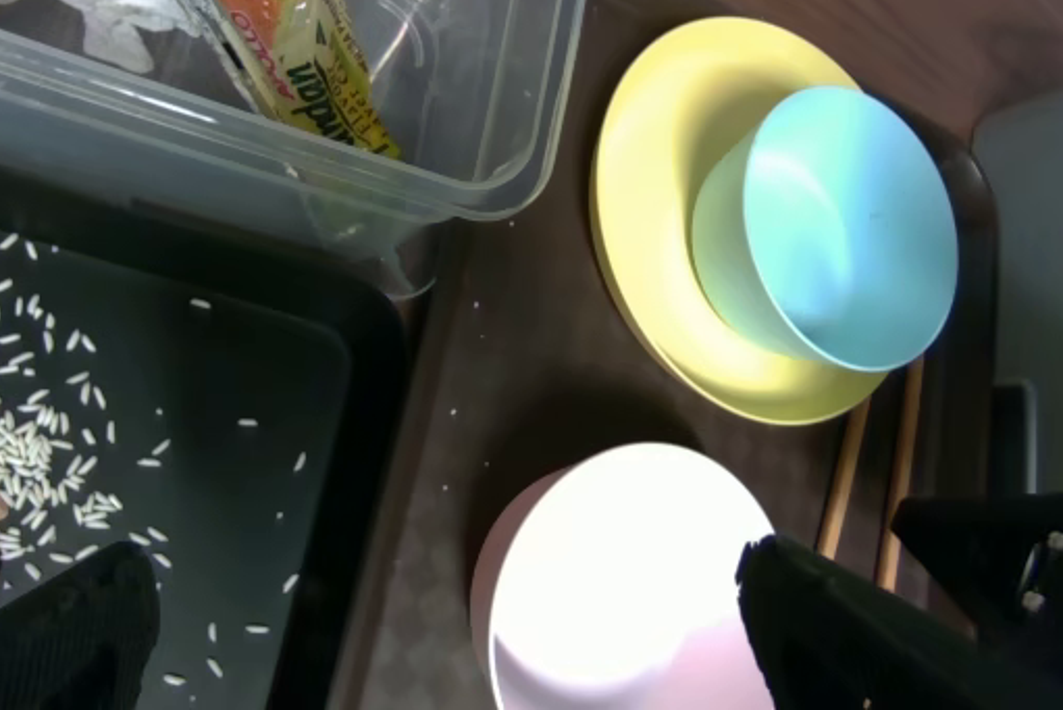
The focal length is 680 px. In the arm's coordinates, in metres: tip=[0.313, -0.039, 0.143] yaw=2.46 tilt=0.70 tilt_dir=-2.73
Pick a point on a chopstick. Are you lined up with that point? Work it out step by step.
Chopstick: pixel (908, 463)
Where the gripper would land, going straight down: (284, 496)
Gap right in the picture ≈ 0.298 m
Gap up in the picture ≈ 0.010 m
Picture right, in the arm's axes = (cos(yaw), sin(yaw)) = (cos(2.46), sin(2.46)) = (-0.777, 0.630)
Picture up, in the arm's axes = (-sin(yaw), cos(yaw)) = (-0.630, -0.777)
Move = gap right × picture right + gap up × picture up = 0.298 × (-0.777, 0.630) + 0.010 × (-0.630, -0.777) = (-0.238, 0.180) m
Target = tip + move = (0.313, -0.039) + (-0.238, 0.180) = (0.075, 0.141) m
Distance to move = √((-0.238)² + 0.180²) = 0.298 m
Lined up (within 0.02 m)? 0.298 ≥ 0.02, so no
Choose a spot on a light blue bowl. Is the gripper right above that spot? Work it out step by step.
Light blue bowl: pixel (824, 232)
Where the gripper would land, going straight down: (284, 496)
Gap right in the picture ≈ 0.245 m
Gap up in the picture ≈ 0.119 m
Picture right, in the arm's axes = (cos(yaw), sin(yaw)) = (cos(2.46), sin(2.46)) = (-0.777, 0.630)
Picture up, in the arm's axes = (-sin(yaw), cos(yaw)) = (-0.630, -0.777)
Move = gap right × picture right + gap up × picture up = 0.245 × (-0.777, 0.630) + 0.119 × (-0.630, -0.777) = (-0.265, 0.062) m
Target = tip + move = (0.313, -0.039) + (-0.265, 0.062) = (0.048, 0.023) m
Distance to move = √((-0.265)² + 0.062²) = 0.272 m
Lined up (within 0.02 m)? 0.272 ≥ 0.02, so no
